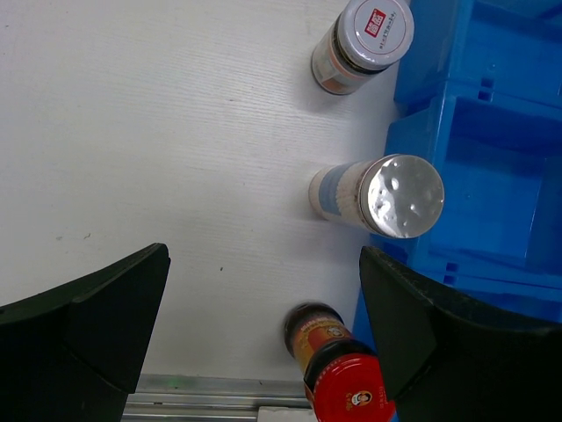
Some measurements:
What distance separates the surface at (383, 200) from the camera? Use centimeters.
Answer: I'd estimate 22.8cm.
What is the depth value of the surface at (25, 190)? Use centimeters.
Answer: It's 32.8cm away.
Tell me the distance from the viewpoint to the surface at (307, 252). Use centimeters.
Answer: Estimated at 37.8cm.
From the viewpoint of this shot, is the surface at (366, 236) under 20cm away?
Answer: No.
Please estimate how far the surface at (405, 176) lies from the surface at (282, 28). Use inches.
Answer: Roughly 8.8in in a straight line.
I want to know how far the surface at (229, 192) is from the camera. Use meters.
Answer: Looks like 0.359m.
